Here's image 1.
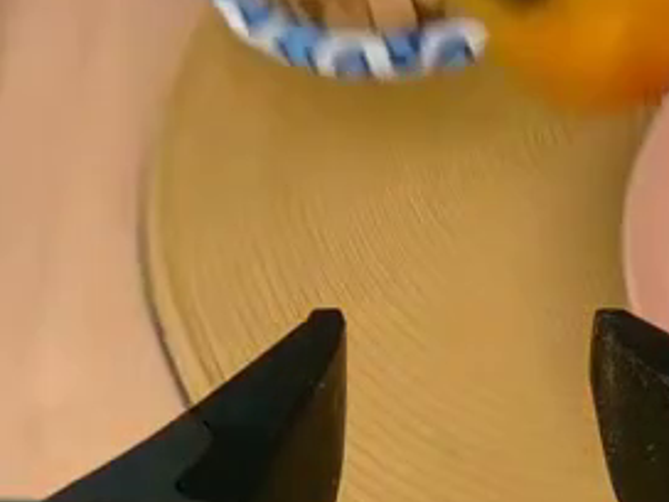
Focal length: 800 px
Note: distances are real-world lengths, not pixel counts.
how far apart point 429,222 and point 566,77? 14.0 centimeters
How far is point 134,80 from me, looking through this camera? 37.0 centimeters
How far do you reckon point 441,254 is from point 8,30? 24.9 centimeters
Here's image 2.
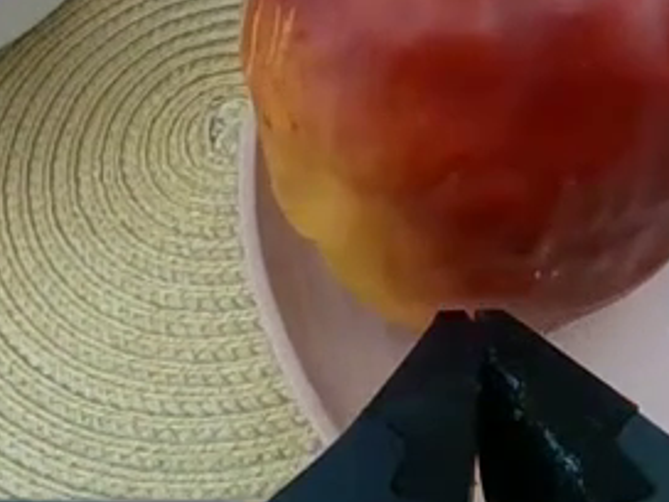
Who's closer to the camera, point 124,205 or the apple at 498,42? the apple at 498,42
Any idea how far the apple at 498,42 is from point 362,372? 7.6 centimeters
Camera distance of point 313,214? 11.2 centimeters
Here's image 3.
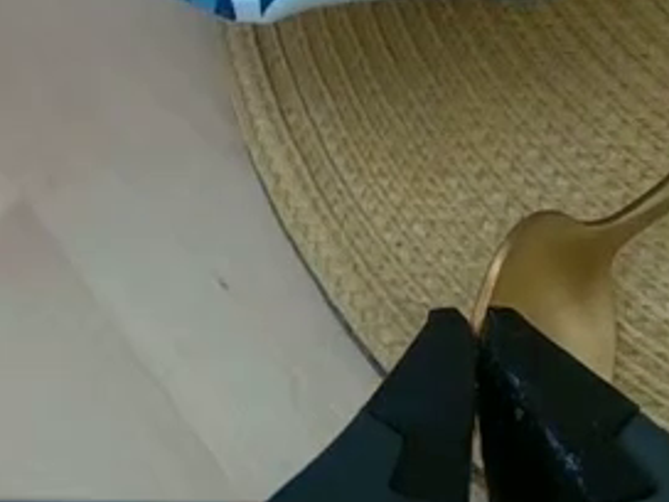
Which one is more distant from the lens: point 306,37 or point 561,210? point 306,37
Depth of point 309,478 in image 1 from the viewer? 8.1 centimeters
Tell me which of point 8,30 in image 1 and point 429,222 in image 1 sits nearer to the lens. point 429,222 in image 1
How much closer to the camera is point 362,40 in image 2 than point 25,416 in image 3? 7.4 centimeters
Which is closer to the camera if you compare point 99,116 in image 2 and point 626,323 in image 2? point 626,323 in image 2
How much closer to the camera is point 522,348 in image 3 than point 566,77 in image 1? 8.4 centimeters
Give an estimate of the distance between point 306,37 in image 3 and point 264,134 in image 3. 2.3 centimeters
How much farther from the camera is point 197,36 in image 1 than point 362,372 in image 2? 22.1 centimeters
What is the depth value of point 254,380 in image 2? 16.0 centimeters
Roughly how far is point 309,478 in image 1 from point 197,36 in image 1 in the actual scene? 31.8 centimeters
